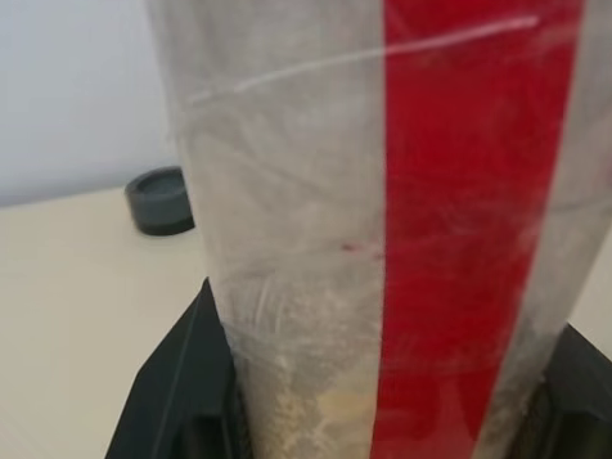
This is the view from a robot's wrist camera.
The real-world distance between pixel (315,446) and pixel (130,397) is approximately 2.4 cm.
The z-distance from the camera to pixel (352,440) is 6.4 cm.
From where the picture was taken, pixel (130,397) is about 6.3 cm away.
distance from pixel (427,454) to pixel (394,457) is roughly 0.4 cm
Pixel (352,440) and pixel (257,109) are 4.4 cm apart.
